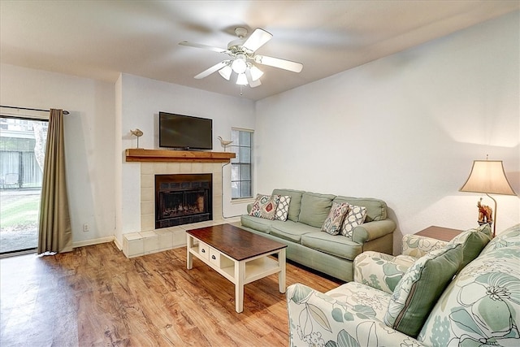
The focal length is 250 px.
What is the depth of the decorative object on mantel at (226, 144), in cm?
468.4
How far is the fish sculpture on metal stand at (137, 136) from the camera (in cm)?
368.8
